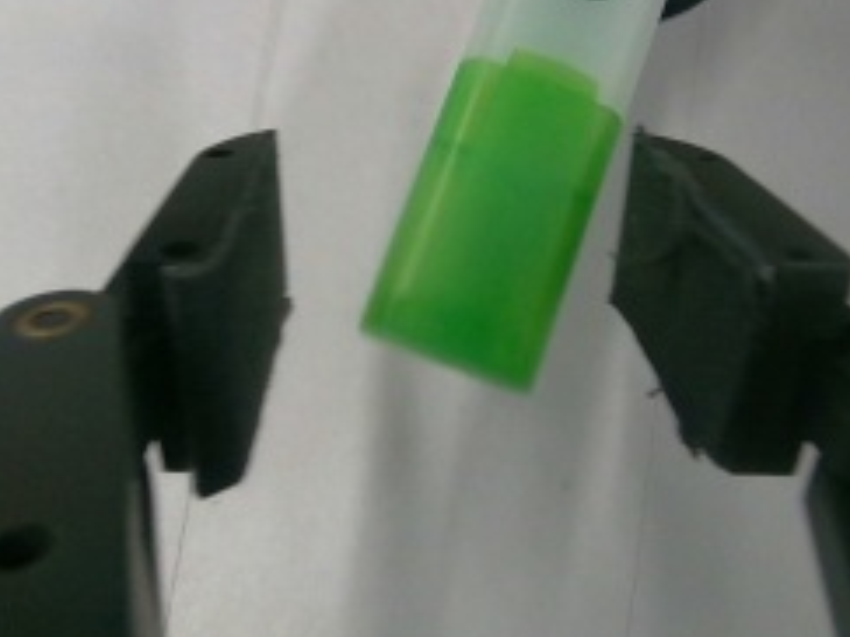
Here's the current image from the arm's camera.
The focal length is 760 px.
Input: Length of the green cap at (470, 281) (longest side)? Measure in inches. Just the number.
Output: 1.6
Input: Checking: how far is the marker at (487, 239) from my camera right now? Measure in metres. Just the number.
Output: 0.099
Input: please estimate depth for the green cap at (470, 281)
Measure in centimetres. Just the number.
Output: 9.9
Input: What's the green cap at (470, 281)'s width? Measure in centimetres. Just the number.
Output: 2.3
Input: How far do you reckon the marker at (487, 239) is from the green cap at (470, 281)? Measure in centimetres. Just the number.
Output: 0.6
